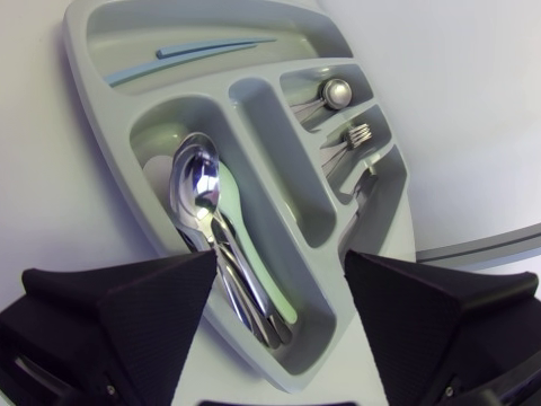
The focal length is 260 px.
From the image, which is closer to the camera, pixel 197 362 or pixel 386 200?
pixel 197 362

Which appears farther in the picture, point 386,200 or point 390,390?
point 386,200

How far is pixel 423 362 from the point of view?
0.166ft

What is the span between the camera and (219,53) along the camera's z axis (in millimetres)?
196

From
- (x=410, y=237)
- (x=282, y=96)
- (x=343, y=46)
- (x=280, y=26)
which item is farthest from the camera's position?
(x=410, y=237)

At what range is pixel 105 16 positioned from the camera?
100mm

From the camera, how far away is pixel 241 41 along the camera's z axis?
22.0 cm

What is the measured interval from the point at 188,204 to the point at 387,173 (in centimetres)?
34.3

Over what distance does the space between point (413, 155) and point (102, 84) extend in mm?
703

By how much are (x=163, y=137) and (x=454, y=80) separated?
0.630 metres

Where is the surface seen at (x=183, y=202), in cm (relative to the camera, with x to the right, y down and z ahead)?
(-3.9, 0.0, 11.0)

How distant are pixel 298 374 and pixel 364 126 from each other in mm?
336

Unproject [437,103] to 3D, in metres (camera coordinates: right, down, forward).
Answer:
(0.409, -0.242, 0.497)

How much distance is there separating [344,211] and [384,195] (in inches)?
6.47

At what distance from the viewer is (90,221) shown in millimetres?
109

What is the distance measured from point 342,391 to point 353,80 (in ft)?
1.338

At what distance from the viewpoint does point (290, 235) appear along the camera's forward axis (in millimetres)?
158

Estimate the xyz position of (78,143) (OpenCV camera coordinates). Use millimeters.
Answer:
(-106, -31, 109)

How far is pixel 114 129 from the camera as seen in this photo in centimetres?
9.7

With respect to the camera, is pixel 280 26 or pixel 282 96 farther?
pixel 280 26

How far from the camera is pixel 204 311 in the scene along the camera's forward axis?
0.118m

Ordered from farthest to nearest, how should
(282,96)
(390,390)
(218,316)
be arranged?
(282,96)
(218,316)
(390,390)

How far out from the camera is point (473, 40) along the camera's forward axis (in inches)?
13.83
